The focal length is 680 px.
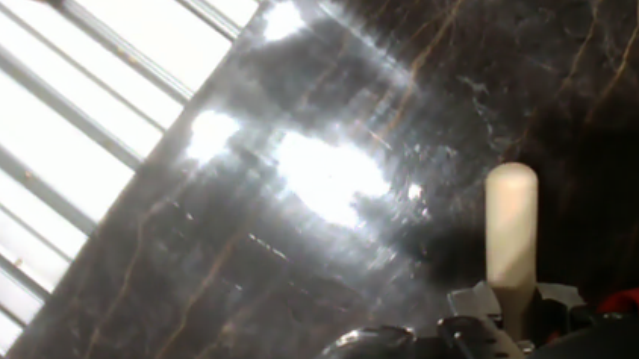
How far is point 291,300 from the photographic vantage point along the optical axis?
38.4 cm

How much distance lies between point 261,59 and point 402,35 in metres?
0.079

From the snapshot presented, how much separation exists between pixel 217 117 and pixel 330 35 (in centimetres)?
7.8

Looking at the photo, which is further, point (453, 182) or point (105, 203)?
point (105, 203)

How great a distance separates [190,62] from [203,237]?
0.319 feet

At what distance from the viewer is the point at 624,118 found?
35.2 centimetres

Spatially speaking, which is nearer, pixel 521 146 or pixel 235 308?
pixel 521 146

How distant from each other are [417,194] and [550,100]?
0.290 ft

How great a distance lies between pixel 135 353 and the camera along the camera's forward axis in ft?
1.309

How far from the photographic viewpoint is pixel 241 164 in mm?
387

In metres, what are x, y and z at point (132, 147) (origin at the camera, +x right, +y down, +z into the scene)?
(-0.104, -0.018, 0.397)

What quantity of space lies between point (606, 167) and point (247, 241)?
0.656 ft

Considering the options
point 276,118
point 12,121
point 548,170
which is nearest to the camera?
point 548,170

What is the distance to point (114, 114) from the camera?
1.306 ft

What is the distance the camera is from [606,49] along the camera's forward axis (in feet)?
1.157

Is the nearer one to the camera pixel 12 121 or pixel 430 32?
pixel 430 32

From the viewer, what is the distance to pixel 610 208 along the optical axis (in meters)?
0.355

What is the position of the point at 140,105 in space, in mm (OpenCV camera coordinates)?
(-99, -42, 396)

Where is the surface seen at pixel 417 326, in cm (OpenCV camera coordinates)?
(5.3, 8.0, 37.2)

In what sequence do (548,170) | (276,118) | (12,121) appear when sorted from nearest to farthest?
(548,170)
(276,118)
(12,121)

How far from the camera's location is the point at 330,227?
1.245 ft

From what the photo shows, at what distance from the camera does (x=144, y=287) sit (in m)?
0.397
